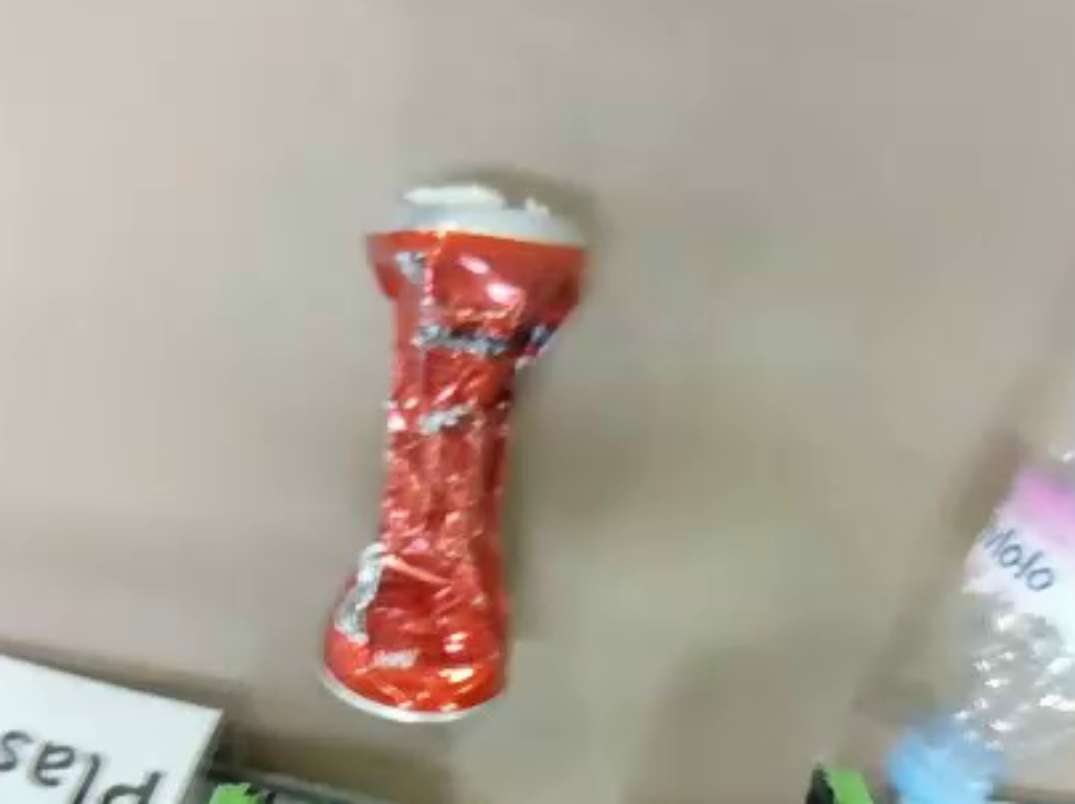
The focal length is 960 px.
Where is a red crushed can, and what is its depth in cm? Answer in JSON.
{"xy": [476, 269], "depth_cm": 19.6}
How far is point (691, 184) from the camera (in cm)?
23.1
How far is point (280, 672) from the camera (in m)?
0.299
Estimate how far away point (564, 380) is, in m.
0.254
